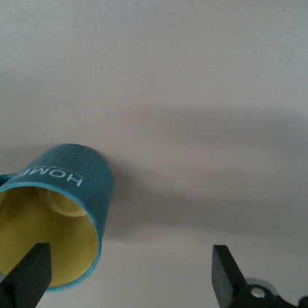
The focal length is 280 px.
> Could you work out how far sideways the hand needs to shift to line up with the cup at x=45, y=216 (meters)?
left by 0.088 m
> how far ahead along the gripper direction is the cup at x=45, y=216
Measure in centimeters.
9.7 cm
